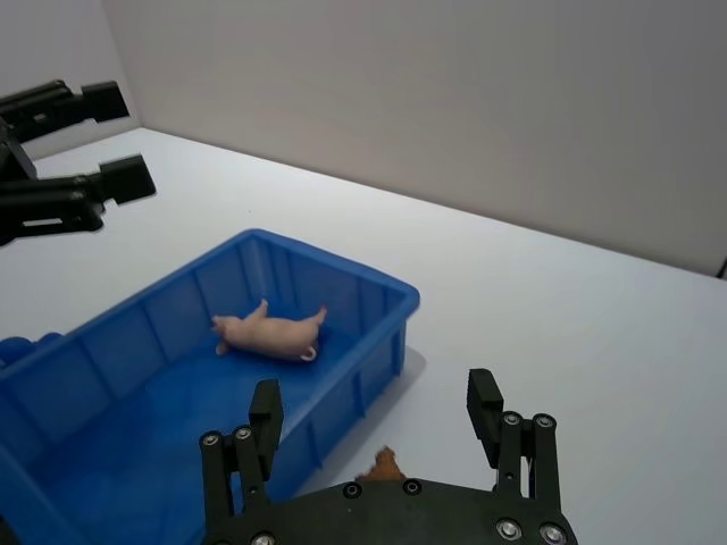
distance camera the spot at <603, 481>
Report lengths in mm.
I'd estimate 275 mm.

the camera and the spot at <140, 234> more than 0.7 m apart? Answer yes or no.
no

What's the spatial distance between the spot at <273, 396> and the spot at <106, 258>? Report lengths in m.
It comes to 0.439 m.

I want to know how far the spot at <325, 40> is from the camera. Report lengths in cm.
Somewhere near 56.1 cm.

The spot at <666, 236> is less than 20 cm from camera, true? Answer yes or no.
no

